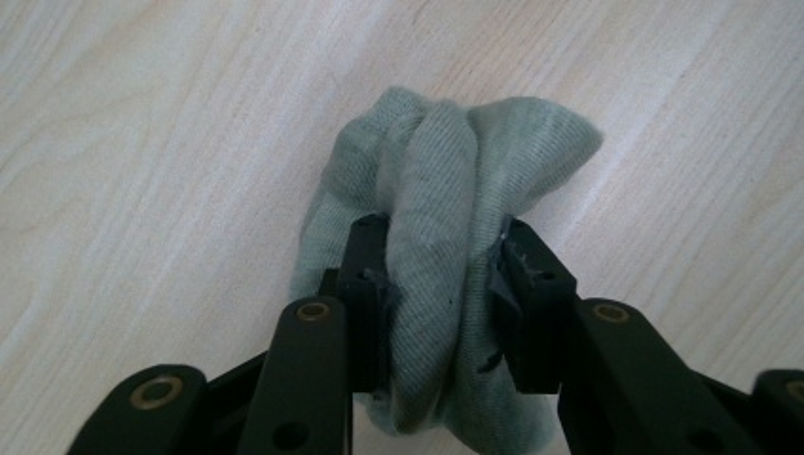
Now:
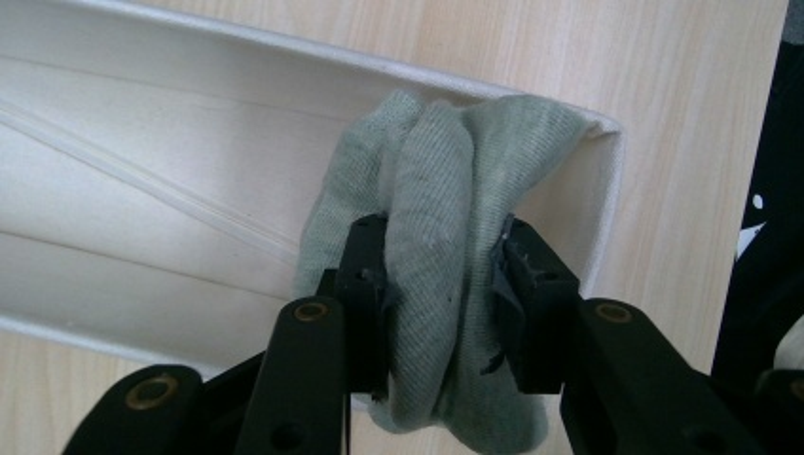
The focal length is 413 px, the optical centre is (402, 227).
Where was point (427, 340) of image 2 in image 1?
moved
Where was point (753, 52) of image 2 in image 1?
out of view
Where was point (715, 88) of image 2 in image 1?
out of view
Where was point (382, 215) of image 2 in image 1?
moved
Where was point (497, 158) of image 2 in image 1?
moved
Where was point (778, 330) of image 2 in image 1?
out of view
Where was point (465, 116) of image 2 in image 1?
moved
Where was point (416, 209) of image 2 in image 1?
moved
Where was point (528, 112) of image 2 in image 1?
moved
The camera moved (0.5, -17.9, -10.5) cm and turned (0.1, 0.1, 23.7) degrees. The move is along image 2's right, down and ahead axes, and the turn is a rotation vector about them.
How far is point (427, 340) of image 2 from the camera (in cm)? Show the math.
In image 1: it moved, so can't triangulate
Depth by eye ≈ 8.3 cm
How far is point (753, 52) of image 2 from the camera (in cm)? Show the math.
In image 1: out of view, so can't triangulate
Depth by eye ≈ 21.9 cm
